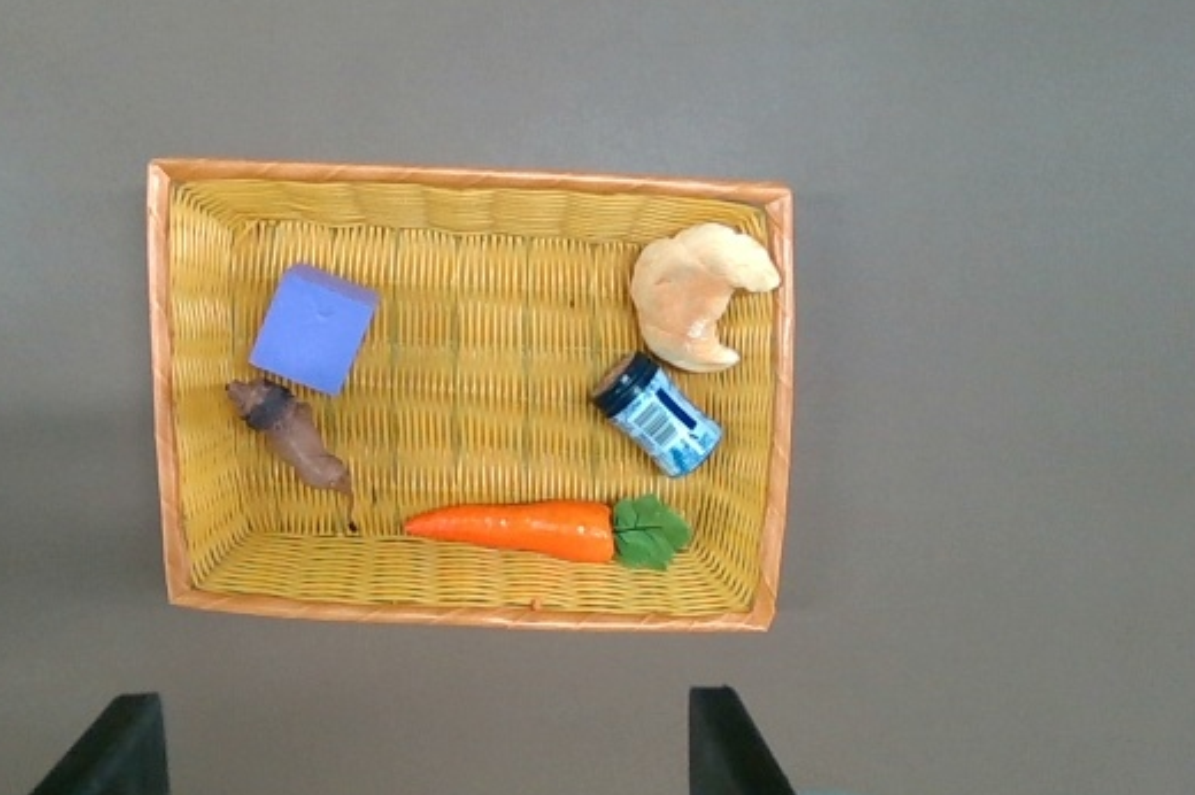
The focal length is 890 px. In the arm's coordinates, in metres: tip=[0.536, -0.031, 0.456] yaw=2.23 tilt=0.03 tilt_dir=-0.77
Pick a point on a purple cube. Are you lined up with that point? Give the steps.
Purple cube: at (318, 315)
Where the gripper would land: (484, 387)
Error right in the image ≈ -0.100 m
Error up in the image ≈ 0.052 m
Image right, in the arm's axes = (cos(yaw), sin(yaw)) = (cos(2.23), sin(2.23)) = (-0.612, 0.790)
Image up, in the arm's axes = (-sin(yaw), cos(yaw)) = (-0.790, -0.612)
Move = error right × image right + error up × image up = -0.100 × (-0.612, 0.790) + 0.052 × (-0.790, -0.612) = (0.020, -0.111) m
Target = tip + move = (0.536, -0.031) + (0.020, -0.111) = (0.556, -0.142) m
Length of the move = √(0.020² + (-0.111)²) = 0.113 m
Lined up (within 0.02 m)? 0.113 ≥ 0.02, so no
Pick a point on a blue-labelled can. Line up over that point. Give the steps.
Blue-labelled can: at (640, 398)
Where the gripper would land: (484, 387)
Error right in the image ≈ 0.099 m
Error up in the image ≈ -0.002 m
Image right, in the arm's axes = (cos(yaw), sin(yaw)) = (cos(2.23), sin(2.23)) = (-0.612, 0.790)
Image up, in the arm's axes = (-sin(yaw), cos(yaw)) = (-0.790, -0.612)
Move = error right × image right + error up × image up = 0.099 × (-0.612, 0.790) + (-0.002) × (-0.790, -0.612) = (-0.059, 0.079) m
Target = tip + move = (0.536, -0.031) + (-0.059, 0.079) = (0.477, 0.048) m
Length of the move = √((-0.059)² + 0.079²) = 0.099 m
Lined up to begin with (within 0.02 m)? 0.099 ≥ 0.02, so no
